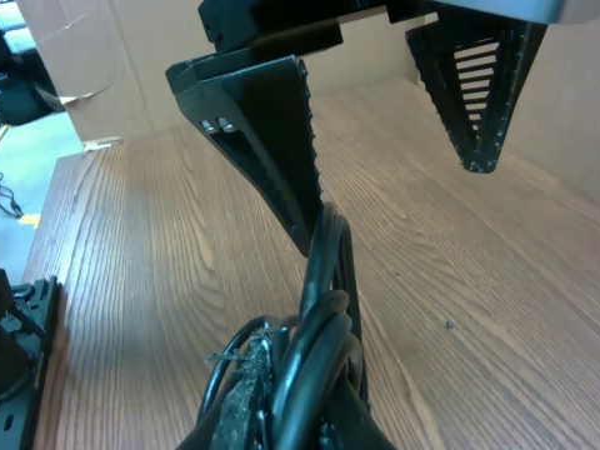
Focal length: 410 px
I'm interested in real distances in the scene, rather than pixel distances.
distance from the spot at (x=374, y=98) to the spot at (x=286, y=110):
850 millimetres
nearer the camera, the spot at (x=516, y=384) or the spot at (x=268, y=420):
the spot at (x=268, y=420)
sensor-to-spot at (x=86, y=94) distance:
785 millimetres
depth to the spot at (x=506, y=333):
430 millimetres
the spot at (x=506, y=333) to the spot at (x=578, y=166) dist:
319 millimetres
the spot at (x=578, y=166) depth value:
591 millimetres
